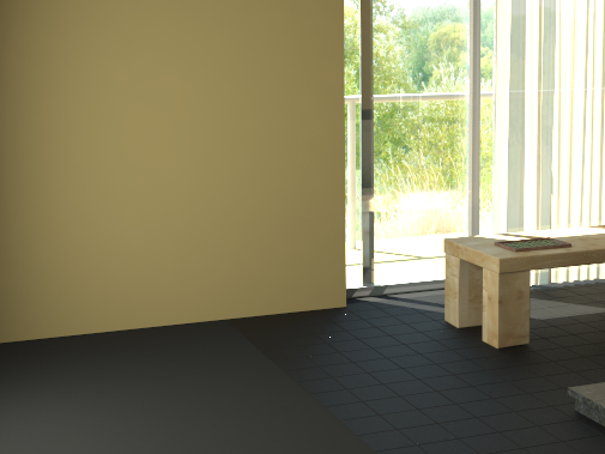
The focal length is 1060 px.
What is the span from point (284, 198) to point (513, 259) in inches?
47.4

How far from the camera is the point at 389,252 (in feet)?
18.5

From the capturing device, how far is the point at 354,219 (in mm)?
5544

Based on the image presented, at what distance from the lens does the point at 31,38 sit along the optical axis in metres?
4.69

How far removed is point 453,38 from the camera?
5574 mm

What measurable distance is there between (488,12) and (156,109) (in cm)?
193

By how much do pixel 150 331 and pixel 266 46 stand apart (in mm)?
1456

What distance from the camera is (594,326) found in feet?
16.4

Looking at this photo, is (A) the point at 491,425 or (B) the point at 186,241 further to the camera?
(B) the point at 186,241

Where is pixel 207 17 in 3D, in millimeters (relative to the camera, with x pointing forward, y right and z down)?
(4938, -444, -984)

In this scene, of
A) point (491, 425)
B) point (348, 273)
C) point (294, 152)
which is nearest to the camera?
point (491, 425)

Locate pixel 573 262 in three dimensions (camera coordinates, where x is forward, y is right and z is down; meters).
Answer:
(4.71, 1.20, 0.16)

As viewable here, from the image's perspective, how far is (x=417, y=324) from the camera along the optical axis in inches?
200

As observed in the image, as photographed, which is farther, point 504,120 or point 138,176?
point 504,120

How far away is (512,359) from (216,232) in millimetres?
1535

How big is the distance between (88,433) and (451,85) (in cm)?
283

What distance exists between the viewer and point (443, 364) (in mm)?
4441

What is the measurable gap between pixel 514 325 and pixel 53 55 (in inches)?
93.1

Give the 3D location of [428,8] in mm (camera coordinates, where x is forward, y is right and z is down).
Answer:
(5500, 660, -1143)

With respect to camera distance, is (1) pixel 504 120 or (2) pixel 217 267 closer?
(2) pixel 217 267

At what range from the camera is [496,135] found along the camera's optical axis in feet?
18.1

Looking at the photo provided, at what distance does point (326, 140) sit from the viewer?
5.24m

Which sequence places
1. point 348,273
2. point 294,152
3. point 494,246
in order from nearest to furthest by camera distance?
point 494,246, point 294,152, point 348,273
